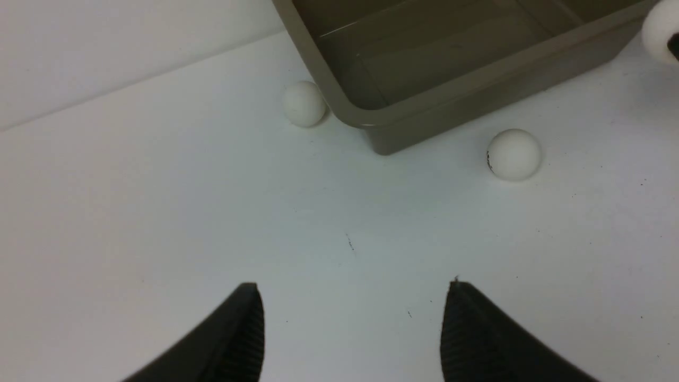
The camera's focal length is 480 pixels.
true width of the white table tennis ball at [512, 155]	0.04 meters
